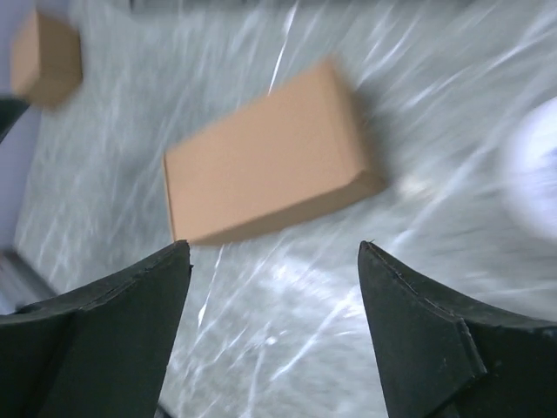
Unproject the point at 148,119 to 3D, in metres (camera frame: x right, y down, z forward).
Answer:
(-0.174, -0.111, 0.435)

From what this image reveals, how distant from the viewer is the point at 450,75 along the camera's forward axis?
241 millimetres

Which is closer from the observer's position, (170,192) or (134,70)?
(170,192)

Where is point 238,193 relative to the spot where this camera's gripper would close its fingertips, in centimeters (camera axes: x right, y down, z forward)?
(-3.2, -2.9, 12.0)

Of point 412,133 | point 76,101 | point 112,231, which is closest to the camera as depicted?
point 412,133

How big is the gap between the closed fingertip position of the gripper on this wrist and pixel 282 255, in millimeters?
155

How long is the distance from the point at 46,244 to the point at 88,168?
0.16 m

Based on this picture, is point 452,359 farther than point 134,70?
No

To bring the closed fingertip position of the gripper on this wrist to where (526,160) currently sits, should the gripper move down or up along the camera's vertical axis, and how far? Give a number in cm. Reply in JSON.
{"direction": "up", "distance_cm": 4.0}

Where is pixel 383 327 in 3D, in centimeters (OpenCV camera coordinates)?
(3.2, 4.0, 11.3)

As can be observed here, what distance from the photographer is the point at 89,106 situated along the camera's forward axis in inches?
20.62

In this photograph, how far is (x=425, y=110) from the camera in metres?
0.25

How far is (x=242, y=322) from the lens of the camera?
1.048ft

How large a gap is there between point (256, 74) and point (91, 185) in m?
0.31

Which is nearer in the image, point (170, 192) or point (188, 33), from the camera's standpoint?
point (170, 192)

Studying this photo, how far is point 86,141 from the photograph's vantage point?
51.8 centimetres

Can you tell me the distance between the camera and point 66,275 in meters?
0.51

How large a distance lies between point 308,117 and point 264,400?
24.2 centimetres

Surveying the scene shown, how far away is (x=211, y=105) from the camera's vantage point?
0.37 m

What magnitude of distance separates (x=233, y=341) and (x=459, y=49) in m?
0.31

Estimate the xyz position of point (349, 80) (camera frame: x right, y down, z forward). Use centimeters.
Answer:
(5.4, -10.5, 28.4)

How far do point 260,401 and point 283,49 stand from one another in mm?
324

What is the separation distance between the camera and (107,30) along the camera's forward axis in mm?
518

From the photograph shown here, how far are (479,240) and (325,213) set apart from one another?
4.40 inches

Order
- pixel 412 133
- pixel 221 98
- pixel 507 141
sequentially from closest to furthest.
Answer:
1. pixel 507 141
2. pixel 412 133
3. pixel 221 98

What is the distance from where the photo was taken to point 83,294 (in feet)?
0.28

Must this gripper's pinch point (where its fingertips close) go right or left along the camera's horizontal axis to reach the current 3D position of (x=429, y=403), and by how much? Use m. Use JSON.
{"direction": "right", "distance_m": 0.038}
